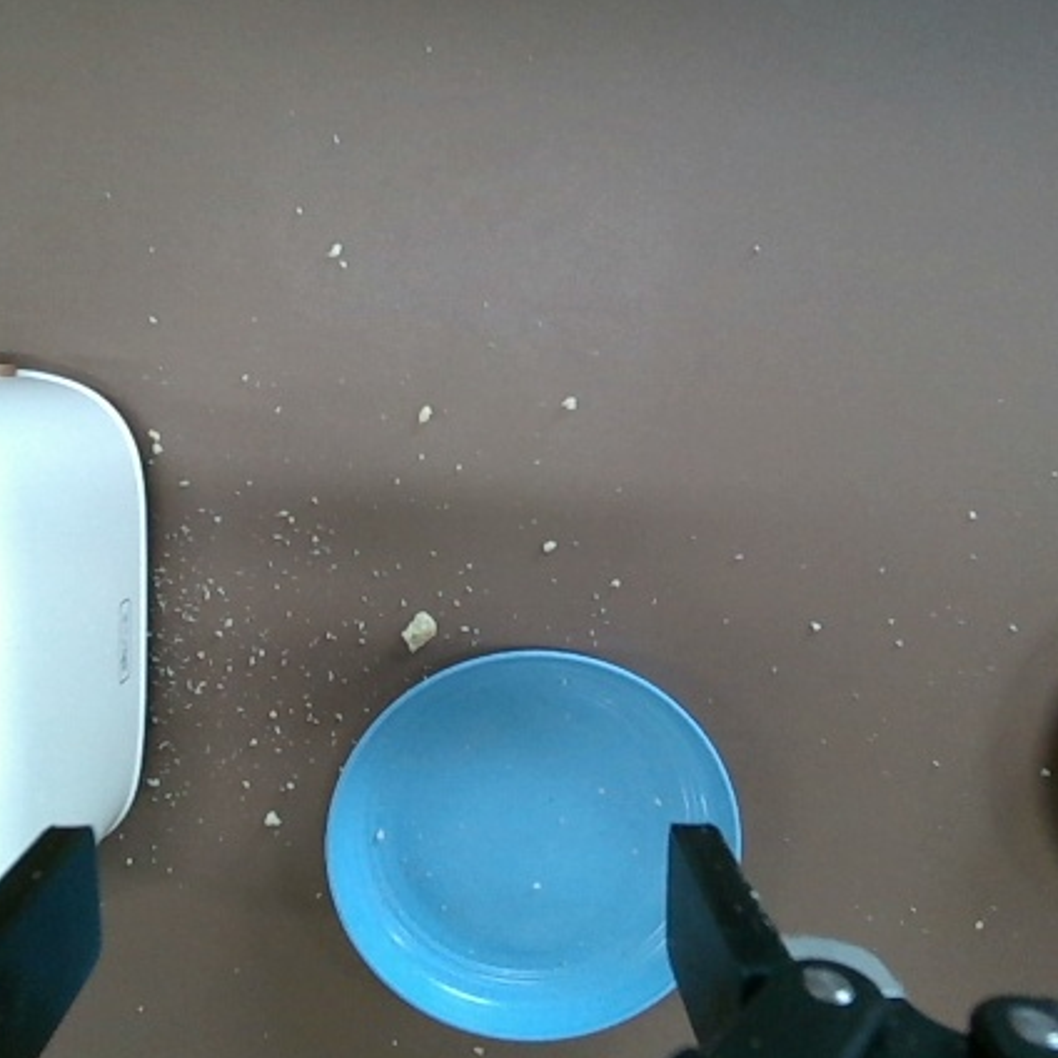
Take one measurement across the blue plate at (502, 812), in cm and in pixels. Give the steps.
Actual size ~ 19.5 cm
Edge pixels: (439, 1017), (614, 666)
Size in pixels = sqrt((614 - 439)**2 + (1017 - 666)**2) = 392 px
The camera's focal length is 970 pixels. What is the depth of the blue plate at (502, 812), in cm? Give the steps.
Distance = focal length * actual size / size in pixels = 970 * 19.5 / 392 = 48.3 cm
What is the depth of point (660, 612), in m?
0.468
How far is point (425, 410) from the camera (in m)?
0.457
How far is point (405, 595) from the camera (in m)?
0.468
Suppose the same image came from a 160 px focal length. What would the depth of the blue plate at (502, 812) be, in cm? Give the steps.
Distance = focal length * actual size / size in pixels = 160 * 19.5 / 392 = 8.0 cm
